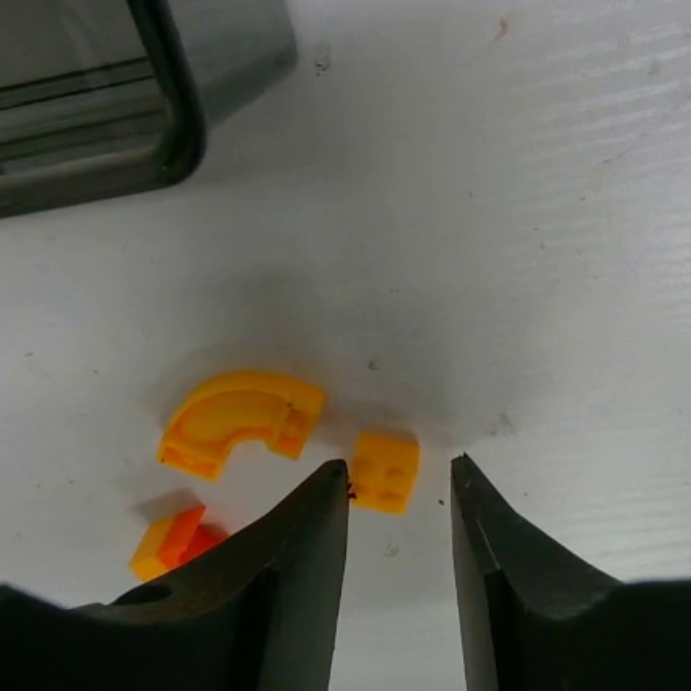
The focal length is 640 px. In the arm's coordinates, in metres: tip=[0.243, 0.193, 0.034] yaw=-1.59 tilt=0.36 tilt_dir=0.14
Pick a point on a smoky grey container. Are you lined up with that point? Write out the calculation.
Smoky grey container: pixel (66, 96)
Spot straight below the gripper: (402, 450)
Gap right in the image ≈ -0.061 m
Gap up in the image ≈ 0.081 m
Image right, in the arm's axes = (cos(yaw), sin(yaw)) = (cos(-1.59), sin(-1.59)) = (-0.019, -1.000)
Image up, in the arm's axes = (-sin(yaw), cos(yaw)) = (1.000, -0.019)
Move = gap right × image right + gap up × image up = -0.061 × (-0.019, -1.000) + 0.081 × (1.000, -0.019) = (0.082, 0.059) m
New position = tip + move = (0.243, 0.193) + (0.082, 0.059) = (0.325, 0.252) m
Distance to move = √(0.082² + 0.059²) = 0.101 m
Lined up (within 0.02 m)? 0.101 ≥ 0.02, so no
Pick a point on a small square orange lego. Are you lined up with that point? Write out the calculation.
Small square orange lego: pixel (385, 472)
Spot straight below the gripper: (402, 450)
Gap right in the image ≈ -0.004 m
Gap up in the image ≈ -0.005 m
Image right, in the arm's axes = (cos(yaw), sin(yaw)) = (cos(-1.59), sin(-1.59)) = (-0.019, -1.000)
Image up, in the arm's axes = (-sin(yaw), cos(yaw)) = (1.000, -0.019)
Move = gap right × image right + gap up × image up = -0.004 × (-0.019, -1.000) + (-0.005) × (1.000, -0.019) = (-0.005, 0.004) m
New position = tip + move = (0.243, 0.193) + (-0.005, 0.004) = (0.238, 0.197) m
Distance to move = √((-0.005)² + 0.004²) = 0.006 m
Lined up (within 0.02 m)? 0.006 < 0.02, so yes
